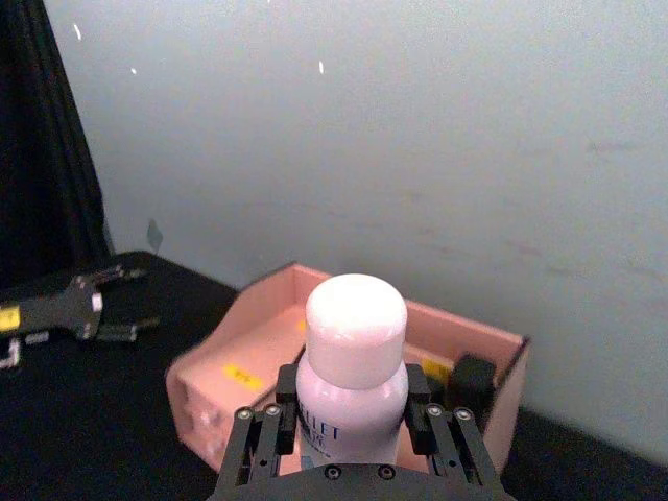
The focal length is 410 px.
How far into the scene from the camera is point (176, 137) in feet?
2.364

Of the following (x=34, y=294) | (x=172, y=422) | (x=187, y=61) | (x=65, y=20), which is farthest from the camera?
(x=65, y=20)

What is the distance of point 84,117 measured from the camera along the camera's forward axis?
35.94 inches

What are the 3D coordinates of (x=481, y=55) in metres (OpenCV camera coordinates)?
(0.140, -0.182, 0.380)

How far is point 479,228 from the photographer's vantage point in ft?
1.434

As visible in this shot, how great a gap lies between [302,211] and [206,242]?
10.62 inches

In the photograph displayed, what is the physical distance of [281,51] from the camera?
52.0 cm

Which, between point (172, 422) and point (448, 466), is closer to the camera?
point (448, 466)

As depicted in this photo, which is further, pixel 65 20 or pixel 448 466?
pixel 65 20

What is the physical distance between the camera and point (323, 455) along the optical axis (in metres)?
0.145

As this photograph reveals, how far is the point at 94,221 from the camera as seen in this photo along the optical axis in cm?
98.6

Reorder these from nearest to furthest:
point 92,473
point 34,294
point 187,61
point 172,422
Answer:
point 92,473, point 172,422, point 187,61, point 34,294

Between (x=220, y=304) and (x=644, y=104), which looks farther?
(x=220, y=304)

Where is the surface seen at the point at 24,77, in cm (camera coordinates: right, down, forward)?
(-63.6, -35.9, 84.5)

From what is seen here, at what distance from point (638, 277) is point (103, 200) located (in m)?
1.047

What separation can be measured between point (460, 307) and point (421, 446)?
36.6 centimetres

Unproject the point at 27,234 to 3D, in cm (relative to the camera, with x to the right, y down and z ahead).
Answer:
(-66.3, -3.6, 88.8)

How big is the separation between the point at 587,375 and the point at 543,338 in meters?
0.053

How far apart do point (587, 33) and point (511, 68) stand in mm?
60

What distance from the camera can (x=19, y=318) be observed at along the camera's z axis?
0.395 m

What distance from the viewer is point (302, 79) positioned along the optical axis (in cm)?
51.6

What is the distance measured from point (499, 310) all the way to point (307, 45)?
1.254 ft

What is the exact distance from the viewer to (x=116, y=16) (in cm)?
71.4
